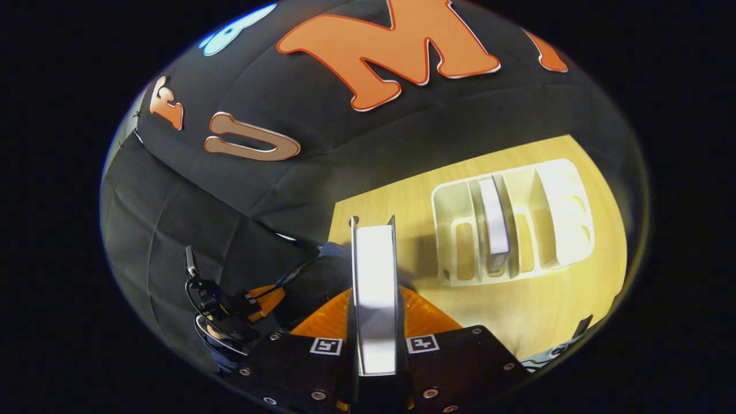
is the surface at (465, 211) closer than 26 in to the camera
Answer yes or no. yes
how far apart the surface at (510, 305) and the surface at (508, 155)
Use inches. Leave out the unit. 21.0
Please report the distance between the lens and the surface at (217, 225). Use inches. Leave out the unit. 25.4
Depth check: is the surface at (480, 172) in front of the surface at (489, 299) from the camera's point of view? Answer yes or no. no
